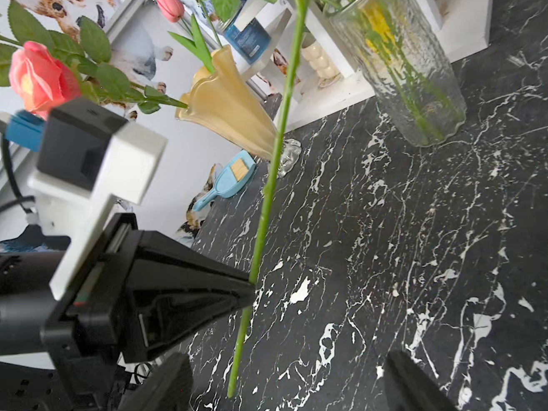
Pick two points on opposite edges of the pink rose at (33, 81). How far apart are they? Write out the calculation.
Physical size: about 5.8 cm
Endpoints: (17, 93), (62, 62)
Size in the image = sqrt((62 - 17)^2 + (93 - 62)^2) = 55 px
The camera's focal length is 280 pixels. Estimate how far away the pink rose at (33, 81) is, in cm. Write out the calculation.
Depth = focal length * physical size / size in the image = 280 * 5.8 / 55 = 29.5 cm
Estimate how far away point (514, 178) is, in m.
0.271
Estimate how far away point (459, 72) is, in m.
0.386
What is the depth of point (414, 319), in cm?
27.4
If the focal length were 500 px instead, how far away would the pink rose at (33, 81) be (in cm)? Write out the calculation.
Depth = focal length * physical size / size in the image = 500 * 5.8 / 55 = 52.7 cm
